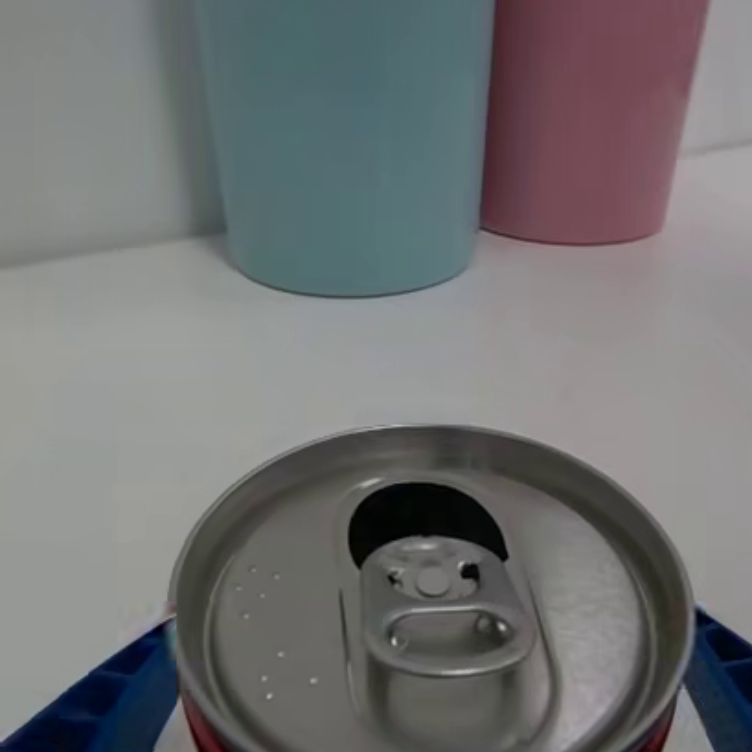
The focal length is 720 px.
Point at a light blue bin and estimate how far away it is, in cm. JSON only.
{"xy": [342, 57], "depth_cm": 32.8}
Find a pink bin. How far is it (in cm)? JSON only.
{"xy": [600, 39], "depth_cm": 40.3}
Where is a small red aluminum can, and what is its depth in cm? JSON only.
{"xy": [431, 664], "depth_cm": 6.8}
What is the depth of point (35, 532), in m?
0.230
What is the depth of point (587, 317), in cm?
37.8
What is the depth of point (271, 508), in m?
0.086
